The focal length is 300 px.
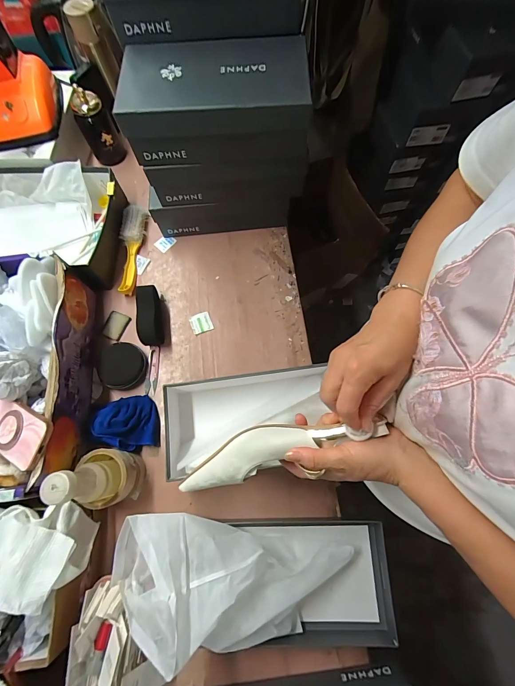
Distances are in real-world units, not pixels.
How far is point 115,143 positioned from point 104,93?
0.13m

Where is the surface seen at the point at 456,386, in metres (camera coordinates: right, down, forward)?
(0.155, 0.034, 0.236)

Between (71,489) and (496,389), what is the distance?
18.76 inches

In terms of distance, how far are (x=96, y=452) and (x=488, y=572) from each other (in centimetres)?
52.2

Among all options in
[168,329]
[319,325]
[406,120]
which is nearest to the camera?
[168,329]

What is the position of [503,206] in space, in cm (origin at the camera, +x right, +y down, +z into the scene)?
(18.2, -10.1, 22.4)

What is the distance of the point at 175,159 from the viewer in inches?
20.74

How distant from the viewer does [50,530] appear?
0.42 meters

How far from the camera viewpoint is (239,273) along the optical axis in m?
0.69

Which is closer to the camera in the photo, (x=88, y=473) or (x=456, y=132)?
(x=88, y=473)

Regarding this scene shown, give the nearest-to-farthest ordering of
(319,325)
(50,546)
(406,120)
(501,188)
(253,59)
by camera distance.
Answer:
1. (501,188)
2. (50,546)
3. (253,59)
4. (406,120)
5. (319,325)

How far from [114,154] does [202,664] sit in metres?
1.07

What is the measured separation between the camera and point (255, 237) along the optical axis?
0.71 m

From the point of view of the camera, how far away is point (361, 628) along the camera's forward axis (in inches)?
18.68

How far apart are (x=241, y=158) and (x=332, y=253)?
0.68 meters

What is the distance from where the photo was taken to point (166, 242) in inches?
28.28

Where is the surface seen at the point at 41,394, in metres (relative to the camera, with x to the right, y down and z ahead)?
(-0.388, 0.093, 0.544)

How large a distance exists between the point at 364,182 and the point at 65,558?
1270mm

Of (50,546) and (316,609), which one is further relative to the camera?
(316,609)

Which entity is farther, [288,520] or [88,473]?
[288,520]

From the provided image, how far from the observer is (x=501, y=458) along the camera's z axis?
7.86 inches

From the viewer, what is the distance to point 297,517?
53.5 cm

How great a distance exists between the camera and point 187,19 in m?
0.48
